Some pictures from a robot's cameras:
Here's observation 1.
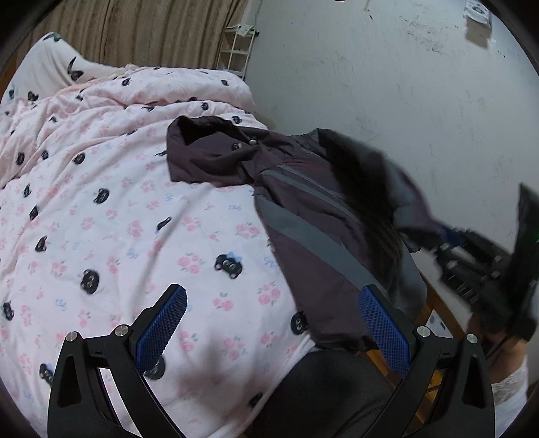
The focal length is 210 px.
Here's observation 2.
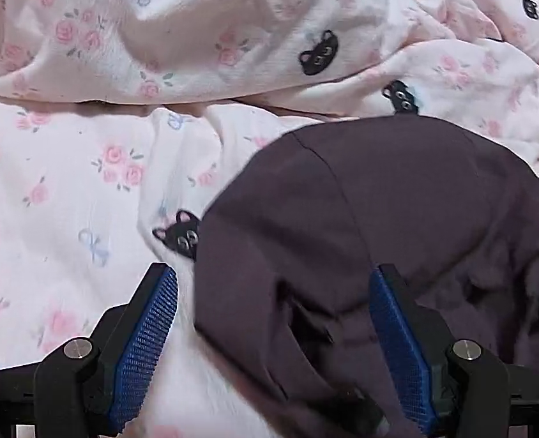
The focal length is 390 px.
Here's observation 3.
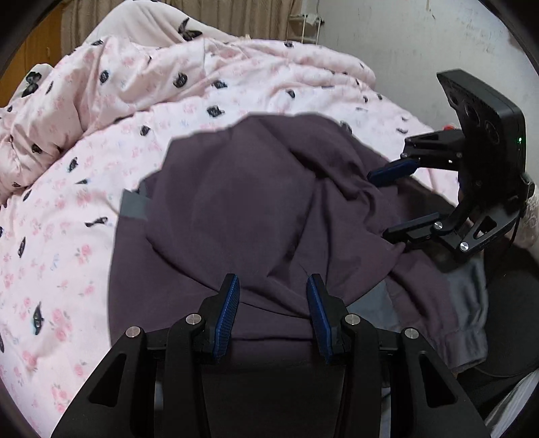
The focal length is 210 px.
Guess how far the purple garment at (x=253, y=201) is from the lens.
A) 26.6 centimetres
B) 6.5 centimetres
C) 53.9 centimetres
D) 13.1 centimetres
D
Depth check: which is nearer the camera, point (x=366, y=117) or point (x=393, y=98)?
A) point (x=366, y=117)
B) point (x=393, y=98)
A
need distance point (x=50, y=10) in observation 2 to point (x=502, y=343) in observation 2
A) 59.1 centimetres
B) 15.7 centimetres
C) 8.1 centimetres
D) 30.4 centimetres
D
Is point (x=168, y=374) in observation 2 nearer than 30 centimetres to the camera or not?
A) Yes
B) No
A
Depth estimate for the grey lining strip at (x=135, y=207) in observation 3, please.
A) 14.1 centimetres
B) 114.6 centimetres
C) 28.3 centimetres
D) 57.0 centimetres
A
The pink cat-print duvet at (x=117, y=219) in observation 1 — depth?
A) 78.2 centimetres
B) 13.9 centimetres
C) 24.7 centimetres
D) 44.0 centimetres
C
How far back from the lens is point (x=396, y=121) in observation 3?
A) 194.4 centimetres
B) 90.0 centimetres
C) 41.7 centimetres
C
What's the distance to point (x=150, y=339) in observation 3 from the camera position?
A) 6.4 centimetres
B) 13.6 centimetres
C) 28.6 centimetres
A
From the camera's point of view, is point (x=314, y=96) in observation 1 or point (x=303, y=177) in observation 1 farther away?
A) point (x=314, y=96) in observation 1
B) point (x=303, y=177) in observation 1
A
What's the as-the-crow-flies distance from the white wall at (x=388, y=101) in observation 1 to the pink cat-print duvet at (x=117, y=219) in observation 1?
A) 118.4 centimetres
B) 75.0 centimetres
A
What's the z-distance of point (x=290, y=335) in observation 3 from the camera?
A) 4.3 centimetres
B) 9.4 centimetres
B
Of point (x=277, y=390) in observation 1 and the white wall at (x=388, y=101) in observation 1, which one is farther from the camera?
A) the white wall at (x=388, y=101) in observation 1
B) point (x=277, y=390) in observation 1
A
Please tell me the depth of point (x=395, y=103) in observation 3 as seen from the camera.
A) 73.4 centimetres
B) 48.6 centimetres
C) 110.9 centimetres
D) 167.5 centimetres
C
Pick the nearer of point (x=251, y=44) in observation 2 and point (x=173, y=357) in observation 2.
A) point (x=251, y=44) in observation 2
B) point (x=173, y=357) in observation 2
B
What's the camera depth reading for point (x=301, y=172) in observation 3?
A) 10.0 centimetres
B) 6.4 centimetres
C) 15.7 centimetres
C
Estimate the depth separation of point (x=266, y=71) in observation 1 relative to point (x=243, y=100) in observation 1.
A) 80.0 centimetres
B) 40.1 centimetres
A
